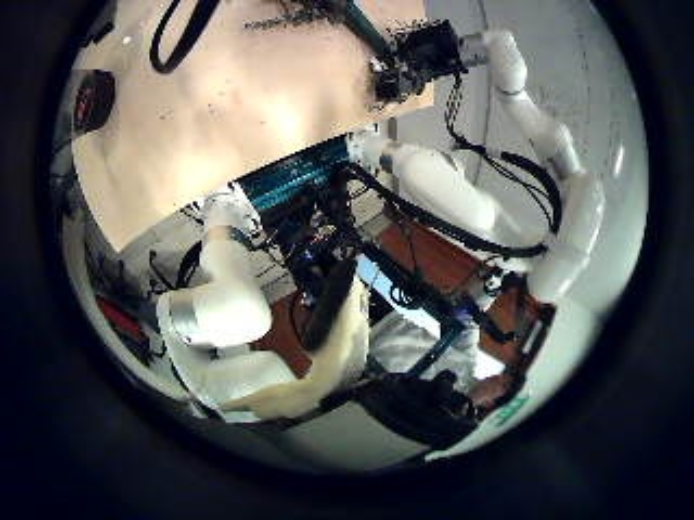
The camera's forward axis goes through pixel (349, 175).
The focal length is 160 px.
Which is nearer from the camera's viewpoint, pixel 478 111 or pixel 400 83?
pixel 400 83

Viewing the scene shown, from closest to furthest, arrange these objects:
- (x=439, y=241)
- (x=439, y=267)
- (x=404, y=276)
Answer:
(x=404, y=276)
(x=439, y=267)
(x=439, y=241)

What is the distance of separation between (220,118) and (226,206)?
199 millimetres

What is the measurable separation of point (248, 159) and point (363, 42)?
417 millimetres

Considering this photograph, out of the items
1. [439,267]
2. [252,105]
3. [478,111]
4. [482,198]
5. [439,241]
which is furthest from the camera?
[439,241]

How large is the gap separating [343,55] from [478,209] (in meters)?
0.442

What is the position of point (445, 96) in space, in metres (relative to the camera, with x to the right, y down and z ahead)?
(0.651, -0.542, 0.943)

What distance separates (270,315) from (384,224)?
5.684 ft

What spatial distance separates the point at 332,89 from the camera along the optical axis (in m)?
0.374

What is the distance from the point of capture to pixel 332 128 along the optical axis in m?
0.413

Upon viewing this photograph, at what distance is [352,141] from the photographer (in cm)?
50.2

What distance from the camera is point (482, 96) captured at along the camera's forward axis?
0.739m

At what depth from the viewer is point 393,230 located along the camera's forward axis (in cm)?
168.0

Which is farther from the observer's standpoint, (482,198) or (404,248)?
(404,248)

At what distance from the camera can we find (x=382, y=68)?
0.390 metres

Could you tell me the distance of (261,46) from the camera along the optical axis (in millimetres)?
248

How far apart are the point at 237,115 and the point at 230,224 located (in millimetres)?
219

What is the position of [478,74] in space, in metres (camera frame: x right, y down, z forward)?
(0.755, -0.597, 0.696)

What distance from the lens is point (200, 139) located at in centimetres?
24.6

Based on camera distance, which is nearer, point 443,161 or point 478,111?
point 443,161

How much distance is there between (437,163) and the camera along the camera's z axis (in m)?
0.303

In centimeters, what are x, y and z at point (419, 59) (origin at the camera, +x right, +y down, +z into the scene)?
(16.7, -27.8, 31.9)
